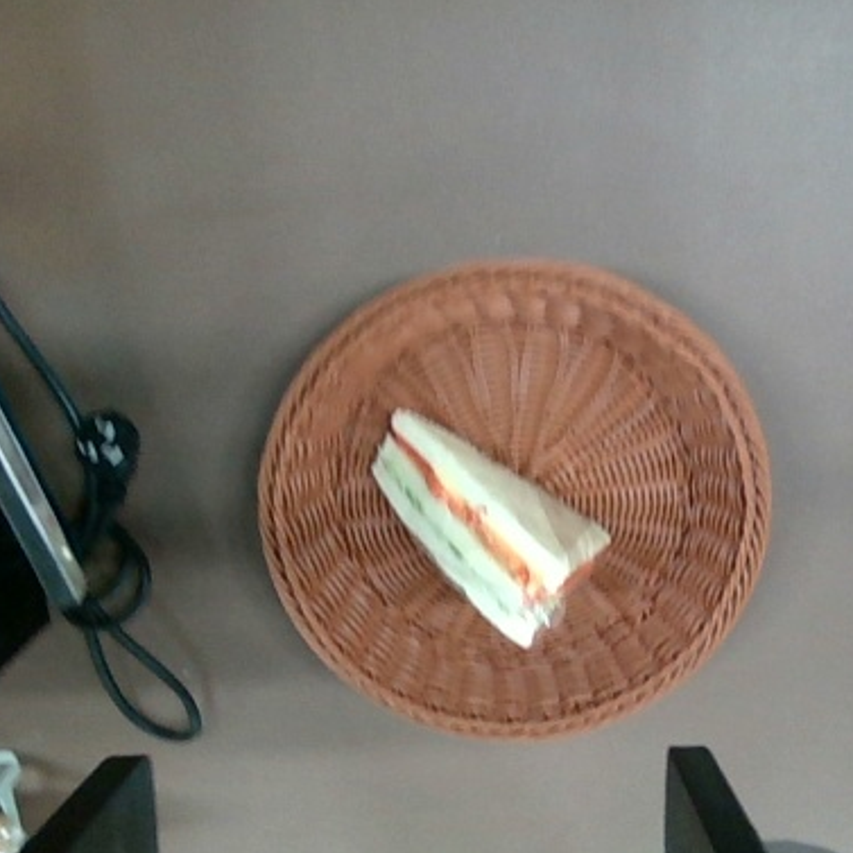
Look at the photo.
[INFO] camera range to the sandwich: 46.2 cm.
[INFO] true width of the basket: 29.3 cm.
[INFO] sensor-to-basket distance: 50.6 cm.
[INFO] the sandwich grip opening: 6.7 cm.
